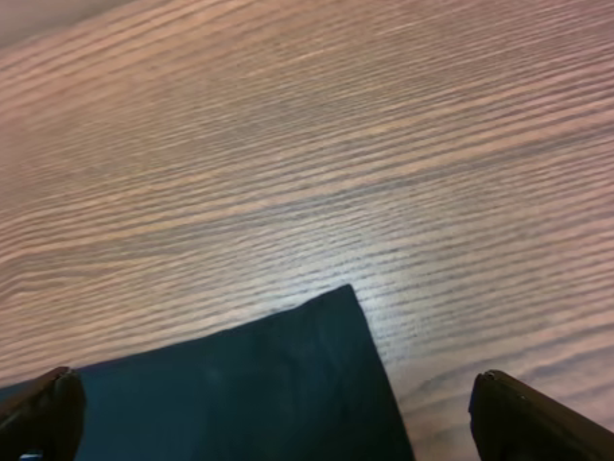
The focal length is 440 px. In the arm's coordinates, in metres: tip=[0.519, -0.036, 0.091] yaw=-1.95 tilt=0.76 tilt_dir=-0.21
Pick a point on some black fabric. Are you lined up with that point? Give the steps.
Black fabric: pixel (257, 401)
Spot straight below the gripper: (312, 384)
Offset right in the picture ≈ -0.024 m
Offset up in the picture ≈ -0.007 m
Picture right, in the arm's axes = (cos(yaw), sin(yaw)) = (cos(-1.95), sin(-1.95)) = (-0.370, -0.929)
Picture up, in the arm's axes = (-sin(yaw), cos(yaw)) = (0.929, -0.370)
Move = offset right · picture right + offset up · picture up = -0.024 · (-0.370, -0.929) + (-0.007) · (0.929, -0.370) = (0.002, 0.025) m
Target = tip + move = (0.519, -0.036) + (0.002, 0.025) = (0.521, -0.011) m
Distance to move = √(0.002² + 0.025²) = 0.025 m
Lined up (within 0.02 m)? 0.025 ≥ 0.02, so no
